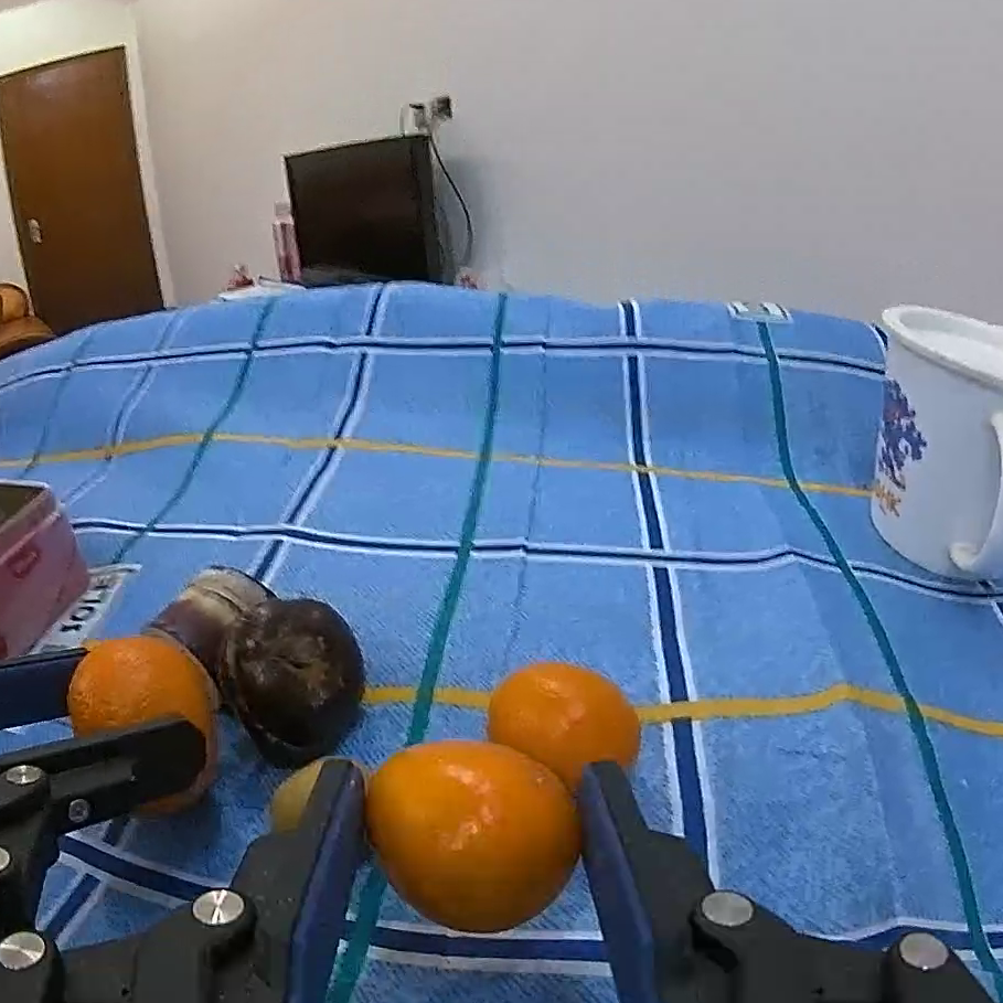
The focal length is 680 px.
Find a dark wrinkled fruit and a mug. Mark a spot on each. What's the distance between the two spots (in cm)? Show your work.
Dark wrinkled fruit: at (289, 668), depth ≈ 17.3 cm
Mug: at (975, 403), depth ≈ 18.7 cm
Offset across the image ≈ 24.8 cm
Depth offset = 18.7 - 17.3 = 1.4 cm
Total distance = √(offset across the image² + depth offset²) = √(24.8² + 1.4²) = 24.8 cm
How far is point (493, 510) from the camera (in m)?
0.285
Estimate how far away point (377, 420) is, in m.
0.346
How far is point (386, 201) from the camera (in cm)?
163.9
